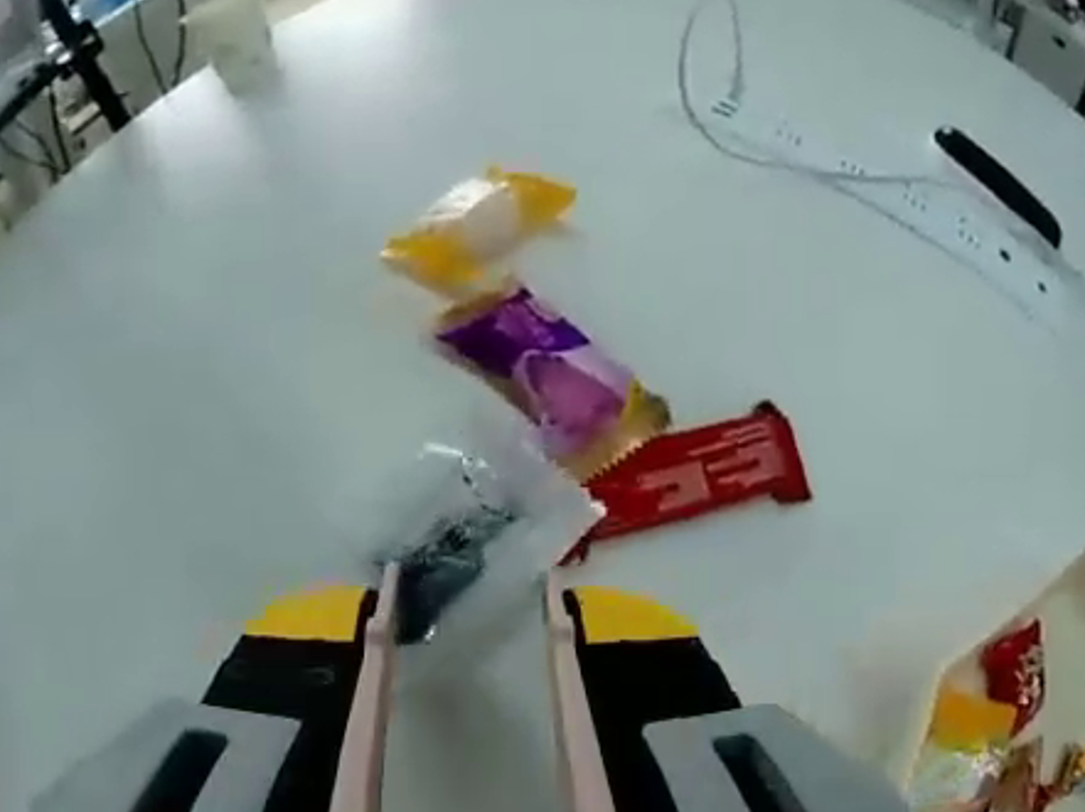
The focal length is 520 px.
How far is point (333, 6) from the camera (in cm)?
48.9
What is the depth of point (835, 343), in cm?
17.2
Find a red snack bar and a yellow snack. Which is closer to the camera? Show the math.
Red snack bar: pixel (695, 471), depth: about 14.5 cm
Yellow snack: pixel (493, 212), depth: about 20.6 cm
Depths: 14.5 < 20.6
Answer: red snack bar
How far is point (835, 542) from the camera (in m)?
0.133
